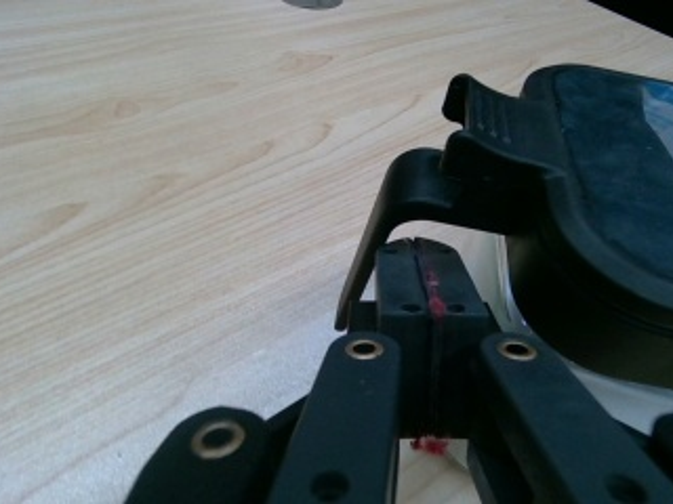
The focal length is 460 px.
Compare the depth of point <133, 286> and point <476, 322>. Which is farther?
point <133, 286>
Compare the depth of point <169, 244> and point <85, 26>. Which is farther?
point <85, 26>
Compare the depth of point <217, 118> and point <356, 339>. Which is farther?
point <217, 118>
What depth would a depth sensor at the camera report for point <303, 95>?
~25.1 cm
